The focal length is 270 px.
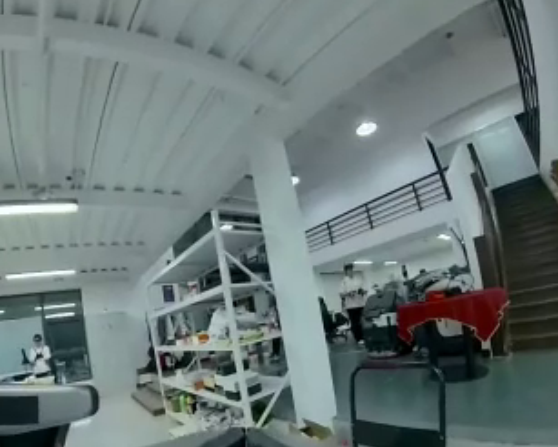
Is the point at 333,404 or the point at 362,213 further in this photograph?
the point at 362,213

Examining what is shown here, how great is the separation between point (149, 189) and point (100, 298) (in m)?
3.651

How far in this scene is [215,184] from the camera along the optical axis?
2.942 meters

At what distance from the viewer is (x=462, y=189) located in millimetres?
3392

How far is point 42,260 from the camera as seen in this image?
3.874 m

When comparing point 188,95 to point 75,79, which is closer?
point 75,79

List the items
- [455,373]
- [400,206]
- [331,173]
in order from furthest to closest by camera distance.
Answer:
[331,173]
[400,206]
[455,373]

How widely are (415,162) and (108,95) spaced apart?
7529mm

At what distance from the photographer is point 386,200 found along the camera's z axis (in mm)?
7790

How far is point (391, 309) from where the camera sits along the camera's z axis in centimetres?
364.3

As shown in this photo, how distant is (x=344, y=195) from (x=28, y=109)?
8133mm

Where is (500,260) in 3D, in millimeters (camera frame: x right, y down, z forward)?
(3346, 381, 3607)

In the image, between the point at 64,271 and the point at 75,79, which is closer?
the point at 75,79

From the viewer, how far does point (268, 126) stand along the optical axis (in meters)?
2.358

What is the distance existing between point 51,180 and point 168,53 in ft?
6.251

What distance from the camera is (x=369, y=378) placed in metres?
2.723

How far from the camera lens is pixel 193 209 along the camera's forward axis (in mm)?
3418

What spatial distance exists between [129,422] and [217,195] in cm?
329.9

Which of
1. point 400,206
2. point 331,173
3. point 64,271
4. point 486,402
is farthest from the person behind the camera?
point 331,173

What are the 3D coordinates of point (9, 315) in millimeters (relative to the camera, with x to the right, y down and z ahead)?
(-5583, 1566, 3958)

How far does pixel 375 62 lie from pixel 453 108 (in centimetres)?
588.2

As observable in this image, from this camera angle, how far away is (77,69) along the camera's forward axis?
1.494 metres

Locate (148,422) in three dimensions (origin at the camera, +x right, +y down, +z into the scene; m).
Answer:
(-1.711, 2.537, 2.716)
